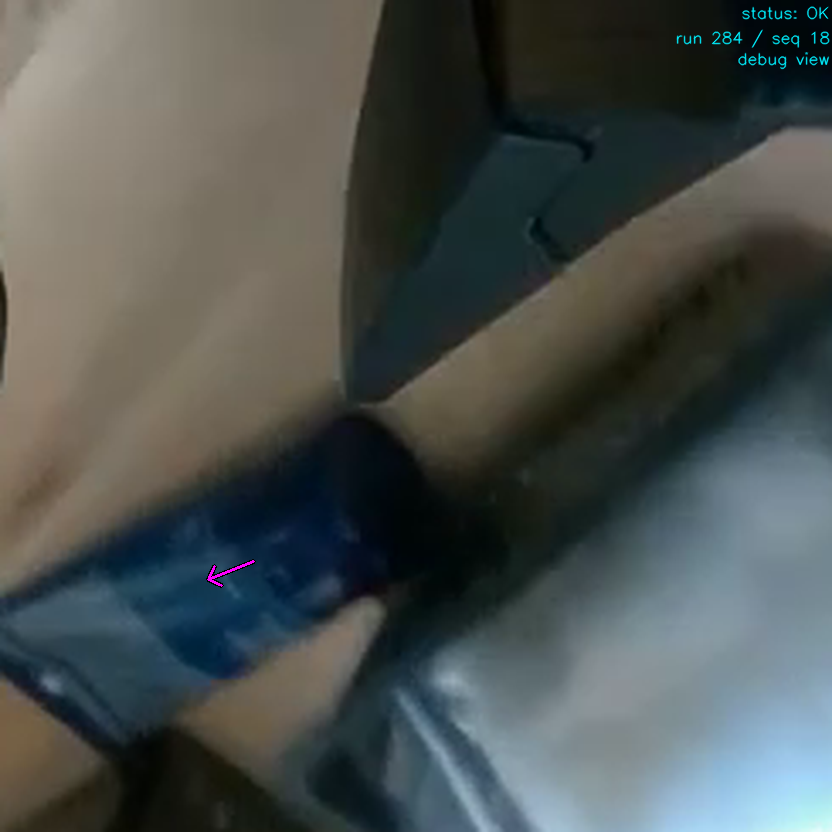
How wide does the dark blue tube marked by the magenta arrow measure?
3.1cm

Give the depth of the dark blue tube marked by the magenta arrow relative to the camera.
18.2cm

